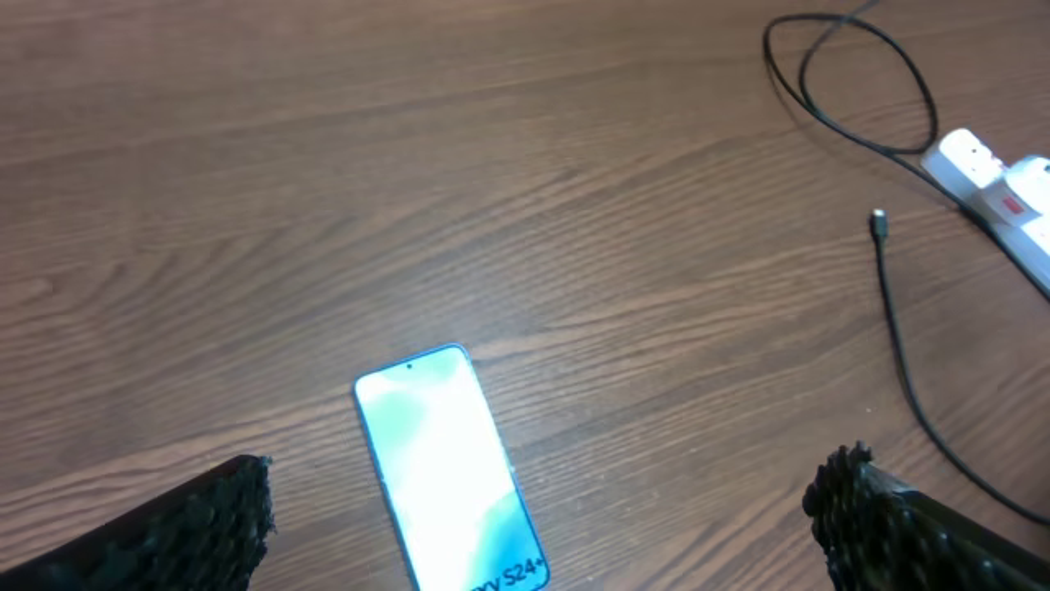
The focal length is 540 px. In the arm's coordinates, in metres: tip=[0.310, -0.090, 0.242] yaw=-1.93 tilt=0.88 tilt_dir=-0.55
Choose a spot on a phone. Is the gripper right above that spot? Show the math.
Phone: pixel (447, 468)
Where the gripper would land: (431, 512)
Error right in the image ≈ 0.008 m
Error up in the image ≈ 0.025 m
Image right, in the arm's axes = (cos(yaw), sin(yaw)) = (cos(-1.93), sin(-1.93)) = (-0.352, -0.936)
Image up, in the arm's axes = (-sin(yaw), cos(yaw)) = (0.936, -0.352)
Move = error right · image right + error up · image up = 0.008 · (-0.352, -0.936) + 0.025 · (0.936, -0.352) = (0.021, -0.016) m
Target = tip + move = (0.310, -0.090) + (0.021, -0.016) = (0.331, -0.106) m
Length of the move = √(0.021² + (-0.016)²) = 0.026 m
Lined up (within 0.02 m)? 0.026 ≥ 0.02, so no
